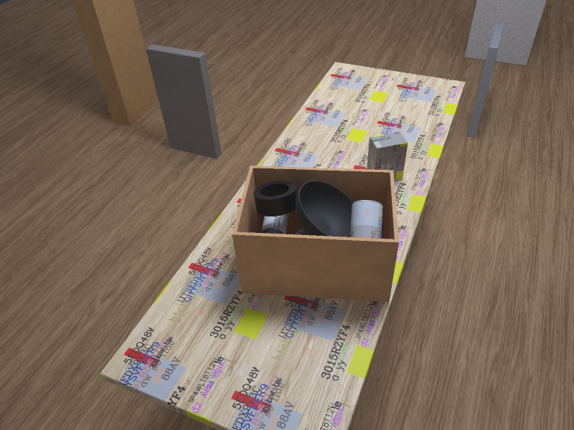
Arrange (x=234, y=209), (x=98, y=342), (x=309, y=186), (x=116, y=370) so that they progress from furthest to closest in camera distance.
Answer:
(x=98, y=342) → (x=234, y=209) → (x=309, y=186) → (x=116, y=370)

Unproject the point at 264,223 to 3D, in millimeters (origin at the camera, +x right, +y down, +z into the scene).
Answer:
(-59, 24, 1297)

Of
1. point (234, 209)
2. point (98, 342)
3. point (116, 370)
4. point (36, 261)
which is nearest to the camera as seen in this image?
point (116, 370)

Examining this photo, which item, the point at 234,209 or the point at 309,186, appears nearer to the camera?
the point at 309,186

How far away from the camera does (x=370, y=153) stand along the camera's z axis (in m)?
1.550

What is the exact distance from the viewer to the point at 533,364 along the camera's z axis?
1.885 metres

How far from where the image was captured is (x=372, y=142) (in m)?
1.512

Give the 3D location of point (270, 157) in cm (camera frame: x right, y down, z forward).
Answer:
(-5.9, -20.1, 171.9)

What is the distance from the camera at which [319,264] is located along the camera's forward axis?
118.2 centimetres

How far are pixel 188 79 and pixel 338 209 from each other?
1.602m

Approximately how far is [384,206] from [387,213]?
7.7cm

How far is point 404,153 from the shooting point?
1.524 m

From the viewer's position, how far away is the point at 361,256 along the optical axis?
1.147 metres

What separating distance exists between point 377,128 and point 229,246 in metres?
0.761

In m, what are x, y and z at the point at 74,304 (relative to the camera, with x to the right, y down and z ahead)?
(-0.943, 0.399, 2.186)

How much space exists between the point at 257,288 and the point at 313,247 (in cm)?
22.0

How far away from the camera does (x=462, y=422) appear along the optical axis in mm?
1736

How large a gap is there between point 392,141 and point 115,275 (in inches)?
57.72

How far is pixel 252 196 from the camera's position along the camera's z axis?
52.25 inches

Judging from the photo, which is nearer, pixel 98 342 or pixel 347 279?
pixel 347 279

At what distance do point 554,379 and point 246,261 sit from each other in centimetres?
136.1

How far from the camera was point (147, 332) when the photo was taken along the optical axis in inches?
47.94
